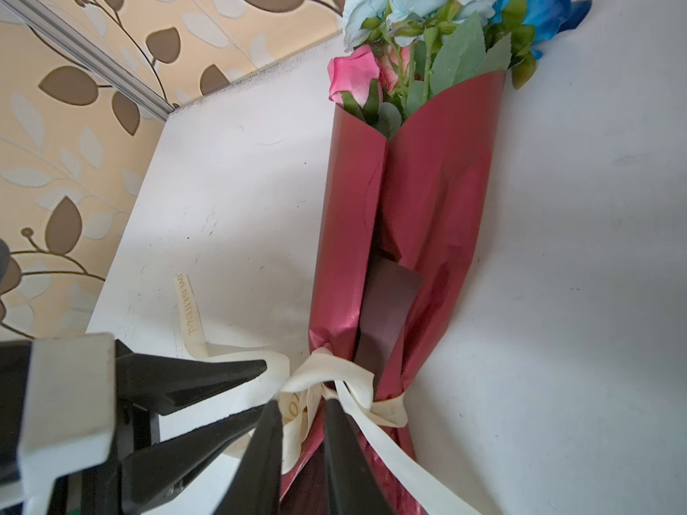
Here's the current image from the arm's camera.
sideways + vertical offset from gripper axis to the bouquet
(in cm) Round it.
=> 9 right, 9 up
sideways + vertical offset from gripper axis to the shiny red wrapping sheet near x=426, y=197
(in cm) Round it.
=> 8 right, 3 up
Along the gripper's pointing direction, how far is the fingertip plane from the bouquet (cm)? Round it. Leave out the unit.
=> 20
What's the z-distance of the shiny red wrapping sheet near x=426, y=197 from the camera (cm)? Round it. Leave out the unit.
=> 19
